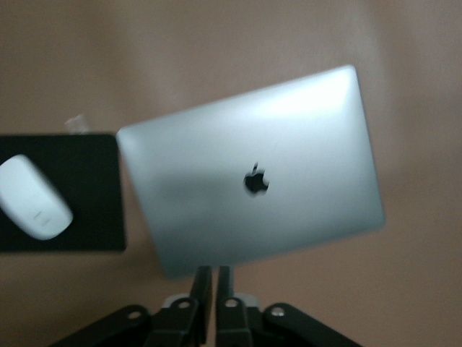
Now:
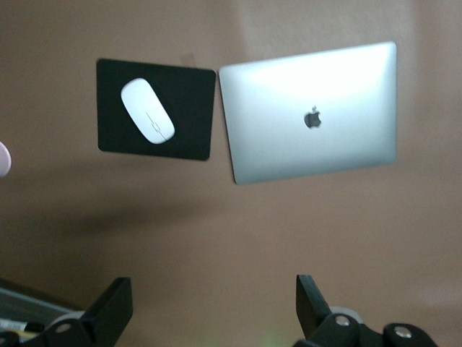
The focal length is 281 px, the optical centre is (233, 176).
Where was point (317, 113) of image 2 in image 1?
[259, 174]
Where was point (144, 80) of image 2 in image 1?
[25, 157]
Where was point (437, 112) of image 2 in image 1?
[433, 151]
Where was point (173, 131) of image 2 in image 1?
[71, 217]
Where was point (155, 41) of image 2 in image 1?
[33, 105]
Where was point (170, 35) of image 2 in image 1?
[51, 95]
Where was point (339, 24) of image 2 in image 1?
[272, 53]
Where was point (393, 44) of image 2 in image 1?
[352, 69]
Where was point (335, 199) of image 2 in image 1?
[308, 285]
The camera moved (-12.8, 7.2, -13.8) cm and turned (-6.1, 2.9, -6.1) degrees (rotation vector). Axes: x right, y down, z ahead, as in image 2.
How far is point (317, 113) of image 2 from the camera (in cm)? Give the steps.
Match in image 1: (259, 174)
Lens distortion: small
Without the rotation = (259, 174) rotated by (6.1, -2.9, 6.1) degrees = (246, 146)
Parallax in x = 246 - 317 = -71 px
Pixels from centre = 246 - 233 = 13 px
Depth = (focal length * move right - pixels from centre * move ahead) / parallax = (281 * (-12.8) - 13 * (-13.8)) / (-71) = (-3596.8 - (-179.4)) / (-71) = -3417.4 / (-71) = 48.1 cm
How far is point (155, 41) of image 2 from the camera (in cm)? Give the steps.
Match in image 1: (33, 105)
Lens distortion: small
Without the rotation = (33, 105) rotated by (6.1, -2.9, 6.1) degrees = (14, 45)
Parallax in x = 14 - 155 = -141 px
Pixels from centre = 14 - 233 = -219 px
Depth = (focal length * move right - pixels from centre * move ahead) / parallax = (281 * (-12.8) - (-219) * (-13.8)) / (-141) = (-3596.8 - 3022.2) / (-141) = -6619 / (-141) = 46.9 cm
